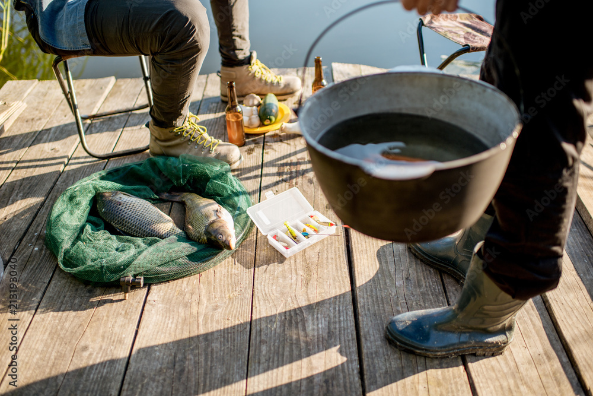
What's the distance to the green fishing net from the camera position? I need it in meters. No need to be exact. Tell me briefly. The depth of the green fishing net is 1.4 m.
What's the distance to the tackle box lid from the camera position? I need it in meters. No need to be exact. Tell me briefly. The depth of the tackle box lid is 1.6 m.
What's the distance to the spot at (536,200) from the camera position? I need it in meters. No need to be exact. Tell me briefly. The depth of the spot at (536,200) is 1.0 m.
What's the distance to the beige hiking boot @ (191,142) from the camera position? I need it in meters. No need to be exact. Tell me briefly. The depth of the beige hiking boot @ (191,142) is 1.8 m.
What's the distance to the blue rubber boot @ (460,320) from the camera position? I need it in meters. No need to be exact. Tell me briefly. The depth of the blue rubber boot @ (460,320) is 1.2 m.
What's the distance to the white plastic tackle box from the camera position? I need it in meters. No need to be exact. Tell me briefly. The depth of the white plastic tackle box is 1.5 m.
